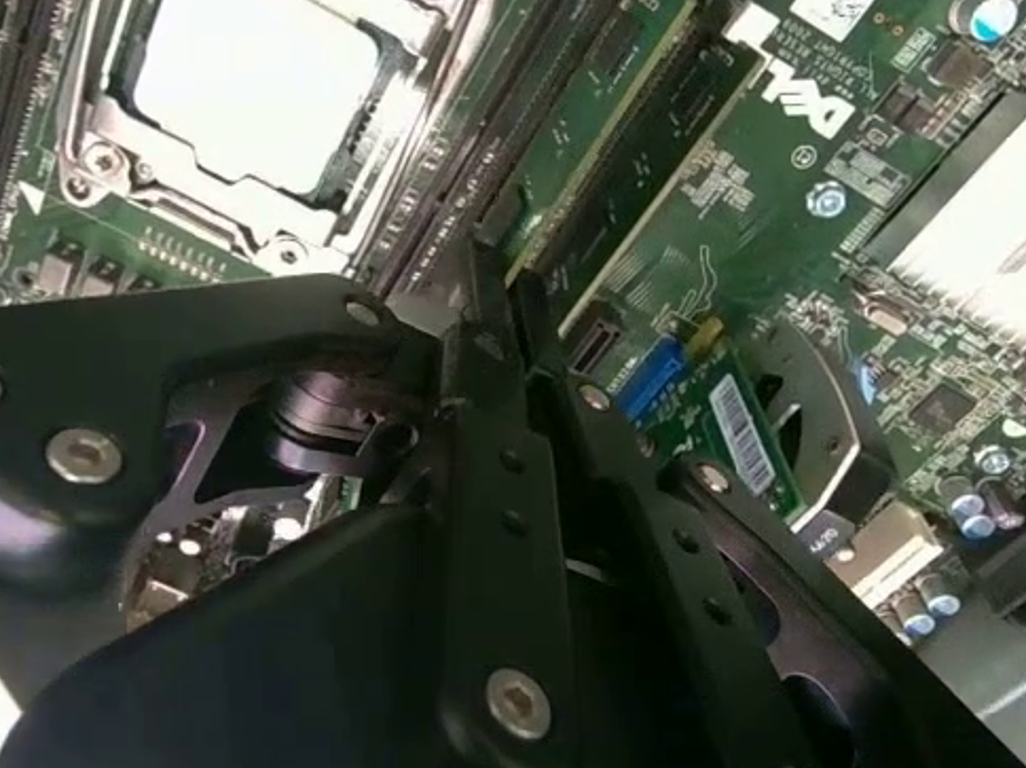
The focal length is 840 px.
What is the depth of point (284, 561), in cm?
7.9
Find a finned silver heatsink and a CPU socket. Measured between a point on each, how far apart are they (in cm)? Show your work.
Finned silver heatsink: pixel (1001, 214), depth ≈ 17.1 cm
CPU socket: pixel (252, 58), depth ≈ 17.2 cm
Gap across the image ≈ 15.7 cm
Depth gap = 17.2 - 17.1 = 0.1 cm
Distance = √(gap across the image² + depth gap²) = √(15.7² + 0.1²) = 15.7 cm
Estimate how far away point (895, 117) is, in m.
0.172
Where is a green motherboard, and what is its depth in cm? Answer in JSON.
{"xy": [749, 235], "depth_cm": 18.8}
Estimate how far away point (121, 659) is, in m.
0.063
